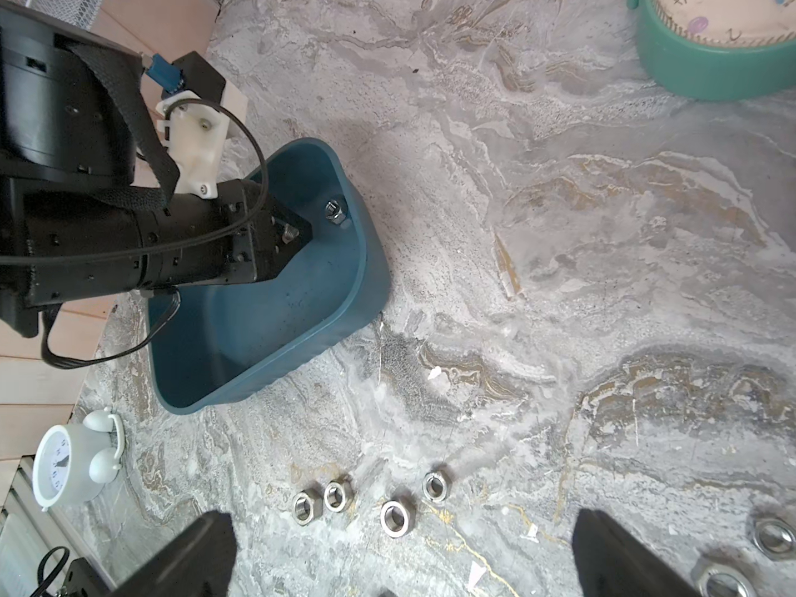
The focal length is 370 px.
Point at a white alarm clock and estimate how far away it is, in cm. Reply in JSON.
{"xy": [78, 457], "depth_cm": 42.9}
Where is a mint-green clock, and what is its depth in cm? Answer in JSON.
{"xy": [722, 42], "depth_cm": 22.1}
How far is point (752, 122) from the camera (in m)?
0.239
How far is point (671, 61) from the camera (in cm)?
24.6
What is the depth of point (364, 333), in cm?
33.5
